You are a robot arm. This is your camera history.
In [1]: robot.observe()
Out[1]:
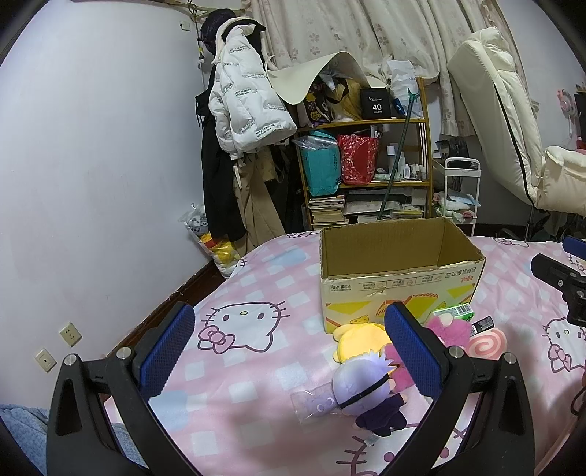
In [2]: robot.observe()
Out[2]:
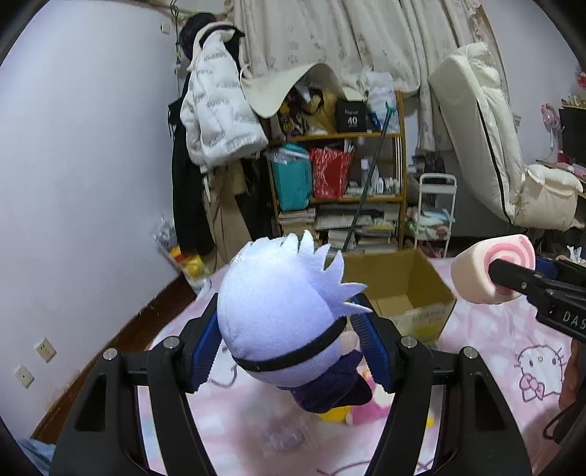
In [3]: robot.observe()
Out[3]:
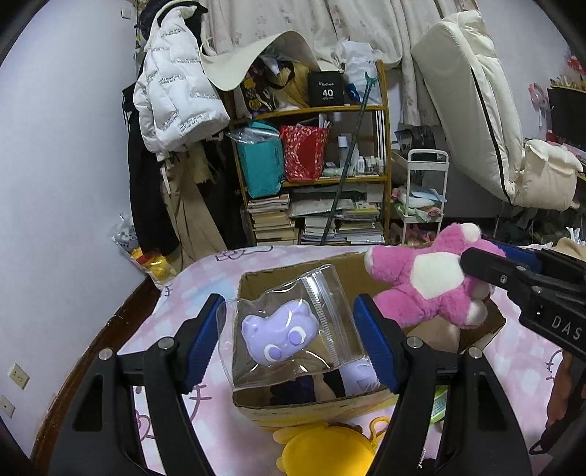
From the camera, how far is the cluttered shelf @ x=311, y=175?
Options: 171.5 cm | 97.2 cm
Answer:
97.2 cm
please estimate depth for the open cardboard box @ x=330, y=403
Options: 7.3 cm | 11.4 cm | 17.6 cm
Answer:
11.4 cm
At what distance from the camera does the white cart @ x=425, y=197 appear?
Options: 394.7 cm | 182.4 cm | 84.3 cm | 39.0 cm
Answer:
84.3 cm
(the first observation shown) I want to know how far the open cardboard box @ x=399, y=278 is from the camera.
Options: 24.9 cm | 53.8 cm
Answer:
24.9 cm
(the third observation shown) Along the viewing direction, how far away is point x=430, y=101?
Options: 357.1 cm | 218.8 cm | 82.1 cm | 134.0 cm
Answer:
82.1 cm
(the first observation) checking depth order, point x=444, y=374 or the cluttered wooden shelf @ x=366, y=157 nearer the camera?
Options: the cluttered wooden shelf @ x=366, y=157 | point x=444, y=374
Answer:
point x=444, y=374
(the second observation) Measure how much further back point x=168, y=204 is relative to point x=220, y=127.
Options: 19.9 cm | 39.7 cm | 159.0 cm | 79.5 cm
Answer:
39.7 cm
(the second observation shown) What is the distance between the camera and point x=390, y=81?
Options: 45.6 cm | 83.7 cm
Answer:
83.7 cm
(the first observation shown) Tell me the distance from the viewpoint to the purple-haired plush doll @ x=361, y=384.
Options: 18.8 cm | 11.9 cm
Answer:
18.8 cm
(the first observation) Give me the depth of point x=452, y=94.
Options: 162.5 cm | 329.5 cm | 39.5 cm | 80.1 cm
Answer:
80.1 cm
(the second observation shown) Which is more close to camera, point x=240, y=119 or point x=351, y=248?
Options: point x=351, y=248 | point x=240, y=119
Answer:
point x=240, y=119
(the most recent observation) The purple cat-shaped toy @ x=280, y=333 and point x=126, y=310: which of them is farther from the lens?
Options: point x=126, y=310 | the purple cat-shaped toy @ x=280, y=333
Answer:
point x=126, y=310
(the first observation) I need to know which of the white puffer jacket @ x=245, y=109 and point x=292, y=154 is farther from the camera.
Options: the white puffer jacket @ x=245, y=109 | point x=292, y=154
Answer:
point x=292, y=154
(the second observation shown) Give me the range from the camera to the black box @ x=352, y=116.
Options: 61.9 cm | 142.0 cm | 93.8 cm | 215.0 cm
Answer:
93.8 cm
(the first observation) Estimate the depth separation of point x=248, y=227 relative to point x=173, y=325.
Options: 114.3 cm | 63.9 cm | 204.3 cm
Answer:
114.3 cm
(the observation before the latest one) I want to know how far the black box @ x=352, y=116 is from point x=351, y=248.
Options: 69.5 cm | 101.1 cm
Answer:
69.5 cm
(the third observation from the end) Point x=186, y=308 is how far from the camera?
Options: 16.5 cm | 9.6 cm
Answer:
9.6 cm
